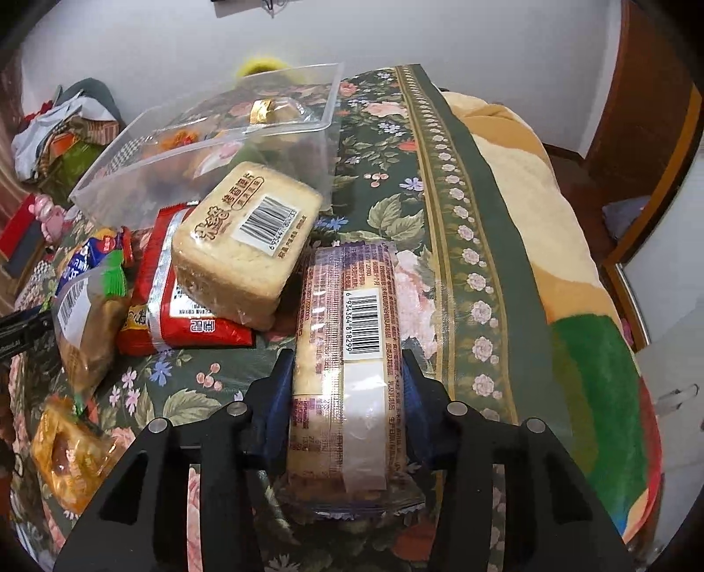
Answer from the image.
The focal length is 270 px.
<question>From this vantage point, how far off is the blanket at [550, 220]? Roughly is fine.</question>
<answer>It's about 17 centimeters away.</answer>
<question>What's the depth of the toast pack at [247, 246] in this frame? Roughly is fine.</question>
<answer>Estimated at 11 centimeters.</answer>
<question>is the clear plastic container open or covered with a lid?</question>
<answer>the clear container is open, with no lid on top.</answer>
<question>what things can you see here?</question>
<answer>there are several packaged snacks, a clear plastic container, a floral cloth, a colorful blanket and a pile of clothes or fabric.</answer>
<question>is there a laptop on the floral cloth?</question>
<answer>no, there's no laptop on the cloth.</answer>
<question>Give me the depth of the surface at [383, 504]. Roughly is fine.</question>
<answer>Looks like 7 centimeters.</answer>
